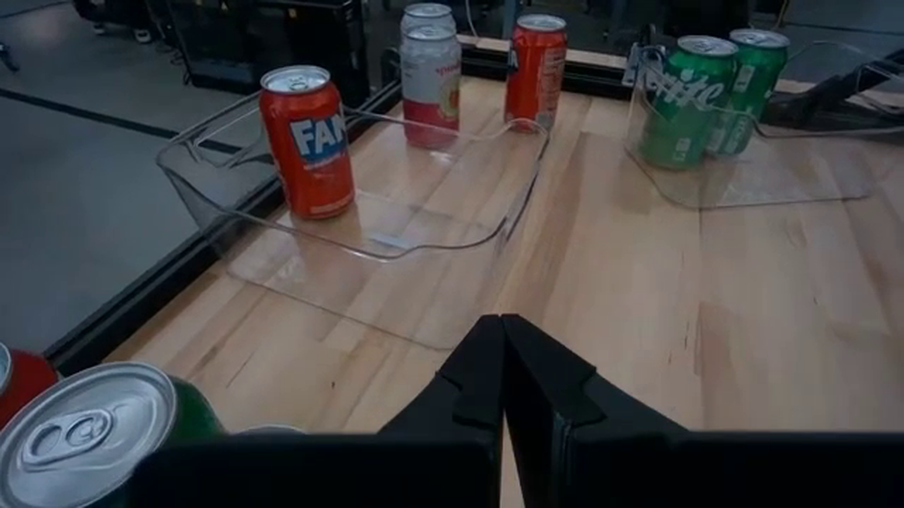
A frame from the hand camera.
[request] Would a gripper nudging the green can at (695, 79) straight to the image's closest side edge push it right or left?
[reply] right
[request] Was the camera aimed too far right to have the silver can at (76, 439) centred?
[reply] yes
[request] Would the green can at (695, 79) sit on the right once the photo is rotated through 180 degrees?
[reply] no
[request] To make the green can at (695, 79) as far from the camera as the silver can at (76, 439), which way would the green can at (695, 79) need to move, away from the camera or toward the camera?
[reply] toward the camera
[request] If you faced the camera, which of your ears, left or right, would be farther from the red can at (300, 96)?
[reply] left
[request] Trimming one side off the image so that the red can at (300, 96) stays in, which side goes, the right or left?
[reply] right
